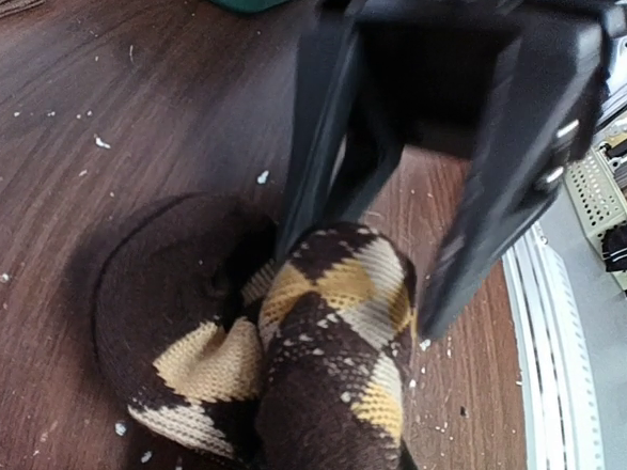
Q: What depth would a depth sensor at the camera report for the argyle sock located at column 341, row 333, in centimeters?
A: about 7.2 centimetres
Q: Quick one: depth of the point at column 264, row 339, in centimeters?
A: about 8.0 centimetres
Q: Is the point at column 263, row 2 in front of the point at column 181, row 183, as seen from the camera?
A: no
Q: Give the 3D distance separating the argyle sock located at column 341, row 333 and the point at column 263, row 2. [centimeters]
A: about 22.8 centimetres
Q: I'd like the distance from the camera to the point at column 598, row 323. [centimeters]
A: about 31.1 centimetres
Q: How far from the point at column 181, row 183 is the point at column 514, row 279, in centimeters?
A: about 22.8 centimetres
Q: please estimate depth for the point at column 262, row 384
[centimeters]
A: about 7.3 centimetres
